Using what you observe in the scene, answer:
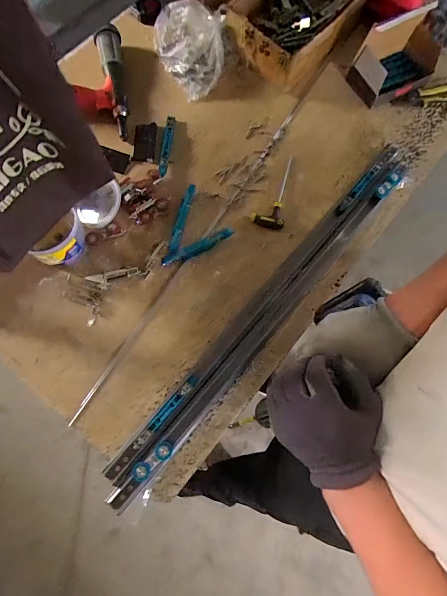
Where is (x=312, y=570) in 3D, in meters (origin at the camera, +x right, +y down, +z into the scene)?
(0.332, 1.017, 1.338)

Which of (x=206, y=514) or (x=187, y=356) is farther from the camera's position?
(x=206, y=514)

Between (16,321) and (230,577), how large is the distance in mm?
1246

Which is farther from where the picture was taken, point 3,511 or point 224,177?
point 3,511

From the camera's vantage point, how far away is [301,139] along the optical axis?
33.63 inches

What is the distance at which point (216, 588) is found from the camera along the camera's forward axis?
1.329 m

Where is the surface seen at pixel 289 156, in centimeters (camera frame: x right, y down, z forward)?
(15.6, -33.5, 84.5)

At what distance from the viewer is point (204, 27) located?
0.906 metres

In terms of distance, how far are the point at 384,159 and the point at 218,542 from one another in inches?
55.69

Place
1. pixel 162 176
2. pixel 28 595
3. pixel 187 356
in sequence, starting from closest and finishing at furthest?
1. pixel 187 356
2. pixel 162 176
3. pixel 28 595

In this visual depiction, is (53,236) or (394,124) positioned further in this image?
(394,124)

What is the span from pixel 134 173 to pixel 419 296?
656 mm

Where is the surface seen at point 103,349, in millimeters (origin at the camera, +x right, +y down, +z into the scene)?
(-235, 101, 701)

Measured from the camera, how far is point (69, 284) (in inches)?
27.99

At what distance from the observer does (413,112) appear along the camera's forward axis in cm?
90.5

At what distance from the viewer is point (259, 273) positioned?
2.500ft

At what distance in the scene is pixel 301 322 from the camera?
0.742m

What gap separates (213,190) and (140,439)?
1.807 feet

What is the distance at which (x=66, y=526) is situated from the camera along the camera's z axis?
1473 millimetres

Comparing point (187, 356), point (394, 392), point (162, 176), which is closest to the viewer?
point (394, 392)

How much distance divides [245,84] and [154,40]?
11.23 inches

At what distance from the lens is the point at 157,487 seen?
0.642m

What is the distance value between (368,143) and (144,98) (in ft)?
1.835
